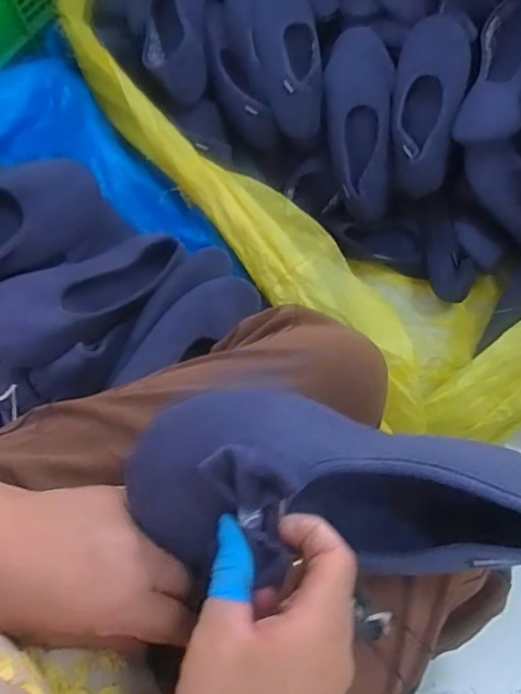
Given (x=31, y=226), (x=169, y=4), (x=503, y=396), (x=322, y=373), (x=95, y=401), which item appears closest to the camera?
(x=95, y=401)

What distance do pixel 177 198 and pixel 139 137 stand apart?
4.40 inches

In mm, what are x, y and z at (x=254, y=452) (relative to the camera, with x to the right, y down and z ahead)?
(-3, 52, 265)

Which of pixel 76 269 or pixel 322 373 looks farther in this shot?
pixel 76 269

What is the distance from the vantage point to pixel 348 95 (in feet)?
2.737

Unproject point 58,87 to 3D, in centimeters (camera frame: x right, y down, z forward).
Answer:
(-31.2, -40.0, 83.3)

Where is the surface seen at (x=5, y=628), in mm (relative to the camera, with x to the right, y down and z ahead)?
(-119, 132, 254)

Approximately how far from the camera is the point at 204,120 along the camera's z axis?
0.881 metres

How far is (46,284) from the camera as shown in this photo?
23.35 inches

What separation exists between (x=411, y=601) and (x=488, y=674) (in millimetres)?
548

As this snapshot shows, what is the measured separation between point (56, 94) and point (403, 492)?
0.807 metres

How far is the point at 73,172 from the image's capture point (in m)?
0.585

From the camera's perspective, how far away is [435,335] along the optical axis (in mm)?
908

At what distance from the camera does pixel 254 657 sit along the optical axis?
0.756 feet

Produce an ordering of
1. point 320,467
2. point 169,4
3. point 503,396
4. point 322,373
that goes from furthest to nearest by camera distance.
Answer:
point 169,4 → point 503,396 → point 322,373 → point 320,467

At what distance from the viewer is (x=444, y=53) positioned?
2.638ft

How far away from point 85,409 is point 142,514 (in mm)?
130

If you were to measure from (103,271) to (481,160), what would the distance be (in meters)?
0.603

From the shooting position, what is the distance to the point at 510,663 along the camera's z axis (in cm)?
74.0

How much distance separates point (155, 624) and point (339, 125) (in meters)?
0.790

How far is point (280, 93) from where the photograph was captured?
83.0 cm

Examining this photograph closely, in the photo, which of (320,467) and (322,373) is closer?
(320,467)

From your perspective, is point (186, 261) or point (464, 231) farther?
point (464, 231)
